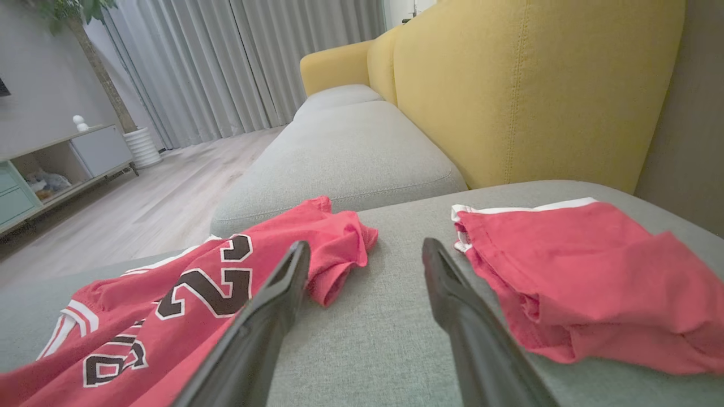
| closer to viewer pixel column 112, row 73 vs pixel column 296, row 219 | pixel column 296, row 219 |
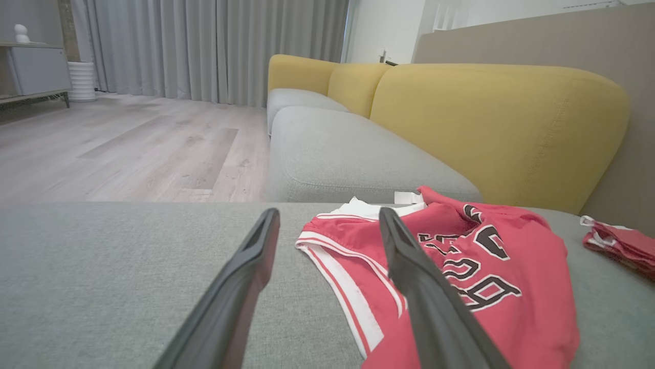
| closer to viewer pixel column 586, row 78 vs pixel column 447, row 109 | pixel column 586, row 78 |
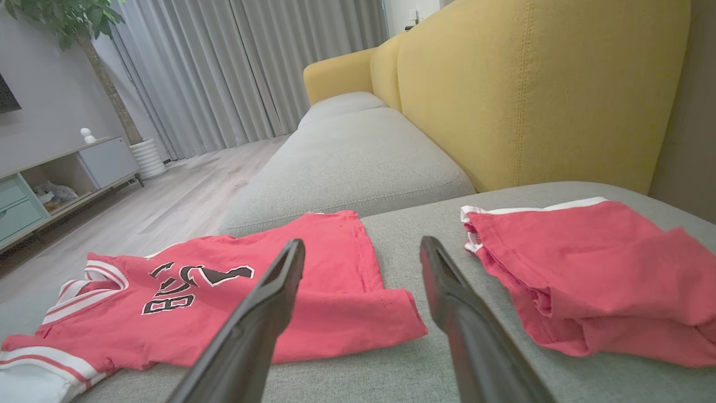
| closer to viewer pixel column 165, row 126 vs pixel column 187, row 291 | pixel column 187, row 291 |
